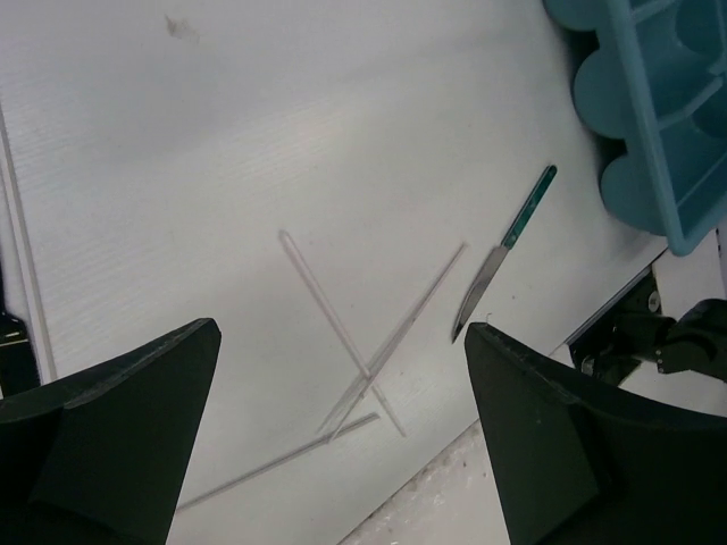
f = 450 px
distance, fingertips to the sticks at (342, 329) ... 23.8 cm.
